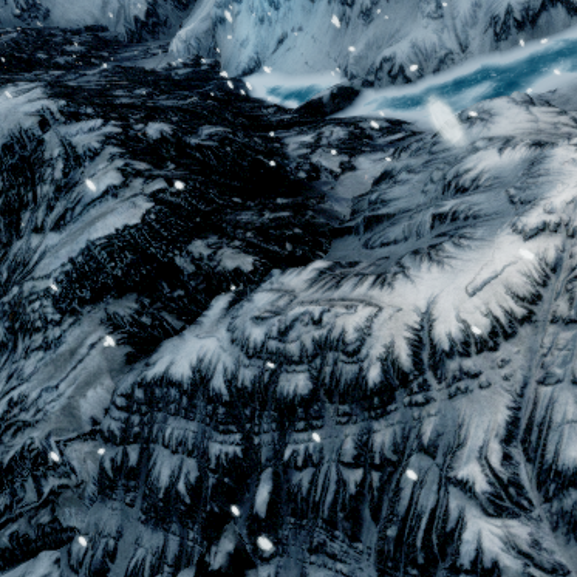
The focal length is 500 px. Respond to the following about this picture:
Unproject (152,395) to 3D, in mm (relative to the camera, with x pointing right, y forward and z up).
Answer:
(-1141, 4479, -954)

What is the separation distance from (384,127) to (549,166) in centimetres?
405

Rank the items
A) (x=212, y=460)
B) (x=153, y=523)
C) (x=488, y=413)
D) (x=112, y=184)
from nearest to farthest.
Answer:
(x=488, y=413)
(x=212, y=460)
(x=153, y=523)
(x=112, y=184)

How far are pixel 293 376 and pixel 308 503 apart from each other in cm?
93

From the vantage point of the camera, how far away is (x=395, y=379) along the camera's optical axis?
11.0 ft

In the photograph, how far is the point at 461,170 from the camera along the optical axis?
4531 millimetres

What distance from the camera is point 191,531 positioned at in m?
4.02

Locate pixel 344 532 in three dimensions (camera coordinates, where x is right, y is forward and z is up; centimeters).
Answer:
(40, 330, -173)

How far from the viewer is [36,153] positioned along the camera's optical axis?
665cm

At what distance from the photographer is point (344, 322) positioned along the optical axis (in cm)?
361

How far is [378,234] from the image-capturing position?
16.4 ft

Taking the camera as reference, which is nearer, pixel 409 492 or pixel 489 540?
pixel 489 540

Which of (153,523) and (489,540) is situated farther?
(153,523)

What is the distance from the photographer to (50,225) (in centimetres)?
619

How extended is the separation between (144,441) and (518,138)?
4.56m

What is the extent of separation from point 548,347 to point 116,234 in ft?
14.4

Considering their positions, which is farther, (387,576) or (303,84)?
(303,84)

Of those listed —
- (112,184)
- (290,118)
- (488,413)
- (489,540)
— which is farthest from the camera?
(290,118)

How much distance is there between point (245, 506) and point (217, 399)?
871 mm

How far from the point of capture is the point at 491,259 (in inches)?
137

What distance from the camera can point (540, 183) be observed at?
145 inches

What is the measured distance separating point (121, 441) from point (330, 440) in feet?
7.13

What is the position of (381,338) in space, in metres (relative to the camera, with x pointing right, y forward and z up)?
(0.68, 3.48, -0.37)
